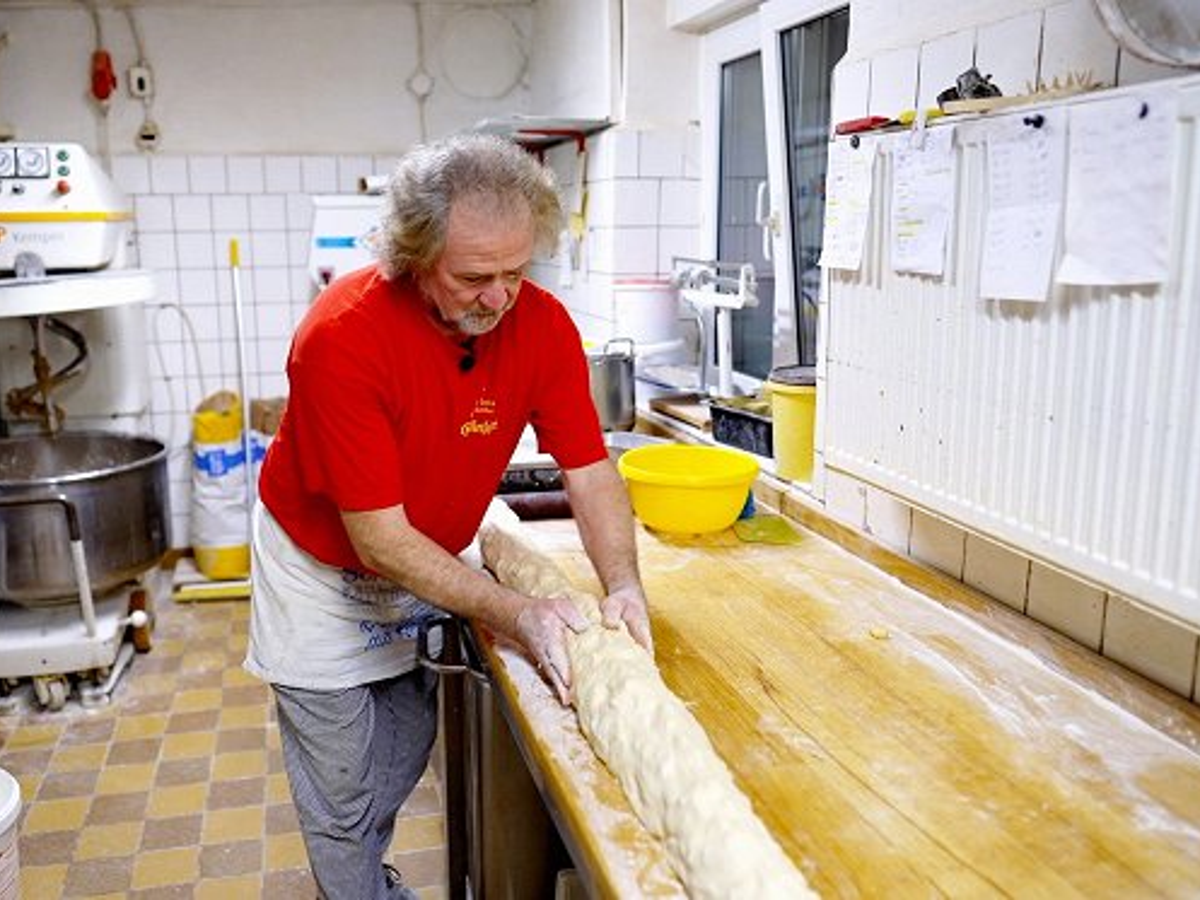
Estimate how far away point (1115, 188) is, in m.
1.02
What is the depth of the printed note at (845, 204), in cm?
153.4
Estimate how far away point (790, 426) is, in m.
1.94
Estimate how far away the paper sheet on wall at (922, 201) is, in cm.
133.9
